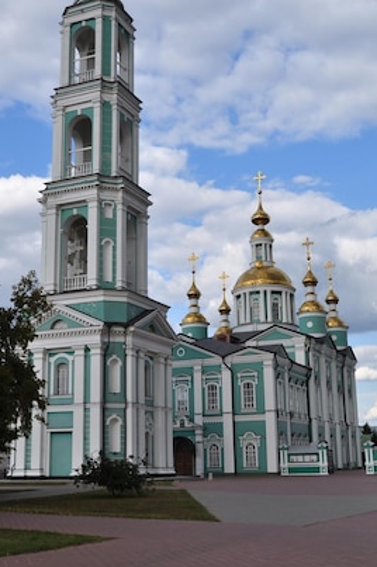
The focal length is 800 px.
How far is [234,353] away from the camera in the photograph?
54.2 meters

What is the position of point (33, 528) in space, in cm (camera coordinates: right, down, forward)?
(-305, 479, 1579)

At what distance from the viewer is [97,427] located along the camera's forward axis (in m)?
37.8

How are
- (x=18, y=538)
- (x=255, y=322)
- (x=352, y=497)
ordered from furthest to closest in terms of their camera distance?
(x=255, y=322) > (x=352, y=497) > (x=18, y=538)

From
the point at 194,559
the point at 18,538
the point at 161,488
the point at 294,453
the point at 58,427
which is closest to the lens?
the point at 194,559

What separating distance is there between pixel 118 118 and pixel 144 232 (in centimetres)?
625

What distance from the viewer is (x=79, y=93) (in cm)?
4224

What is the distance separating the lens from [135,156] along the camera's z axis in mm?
43683

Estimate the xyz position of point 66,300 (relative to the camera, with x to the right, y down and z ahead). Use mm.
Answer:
(-6075, 838, 39772)

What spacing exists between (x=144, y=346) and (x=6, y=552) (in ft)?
93.1

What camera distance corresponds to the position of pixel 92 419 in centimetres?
3803

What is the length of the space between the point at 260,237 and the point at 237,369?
18205 millimetres

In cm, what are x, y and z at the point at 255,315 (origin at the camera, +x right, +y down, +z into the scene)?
(560, 270, 6698)

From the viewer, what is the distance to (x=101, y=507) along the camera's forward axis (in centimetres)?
2152

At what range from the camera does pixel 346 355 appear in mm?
73422

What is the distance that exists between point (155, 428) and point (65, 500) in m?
16.7

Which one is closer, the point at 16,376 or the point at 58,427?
the point at 16,376

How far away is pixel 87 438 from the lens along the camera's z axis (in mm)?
37937

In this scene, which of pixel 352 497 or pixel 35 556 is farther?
pixel 352 497

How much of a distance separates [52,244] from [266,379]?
61.9 ft

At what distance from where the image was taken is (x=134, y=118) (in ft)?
143

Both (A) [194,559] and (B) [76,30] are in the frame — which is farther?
(B) [76,30]

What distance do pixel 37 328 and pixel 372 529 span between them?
2730cm
